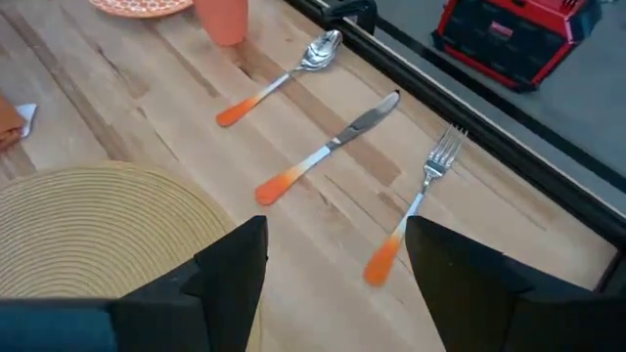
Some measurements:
If I add a logo on one half, which half makes it overlap the fork at column 416, row 204, left or right?
right
If this photo were rotated 180 degrees, would the placemat at column 98, row 225 end up right of centre?
yes
Of right or left, which half of the picture lacks the part of the placemat at column 98, row 225?
right
